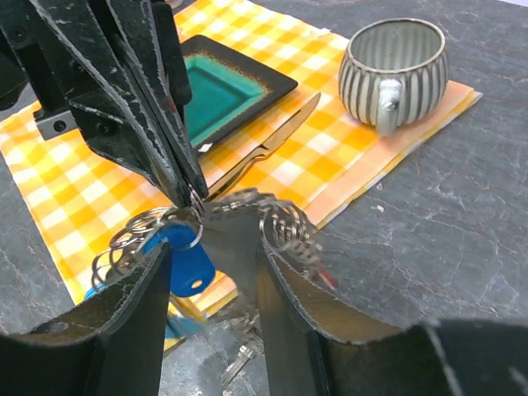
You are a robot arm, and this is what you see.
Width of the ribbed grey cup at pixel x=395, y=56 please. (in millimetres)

about 95 mm

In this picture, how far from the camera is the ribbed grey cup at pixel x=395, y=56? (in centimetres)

about 39.2 cm

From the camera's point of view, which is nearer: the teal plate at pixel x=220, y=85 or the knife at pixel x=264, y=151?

the knife

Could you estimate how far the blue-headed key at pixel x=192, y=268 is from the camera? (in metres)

about 0.171 m

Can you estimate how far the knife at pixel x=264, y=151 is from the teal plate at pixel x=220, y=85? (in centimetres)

about 13.2 cm

